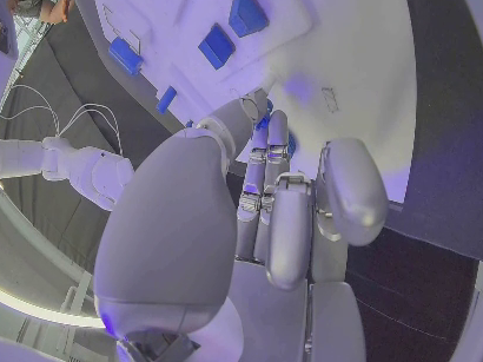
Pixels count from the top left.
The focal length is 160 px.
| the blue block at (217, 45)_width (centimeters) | 2.0 |
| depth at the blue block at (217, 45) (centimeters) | 10.2 |
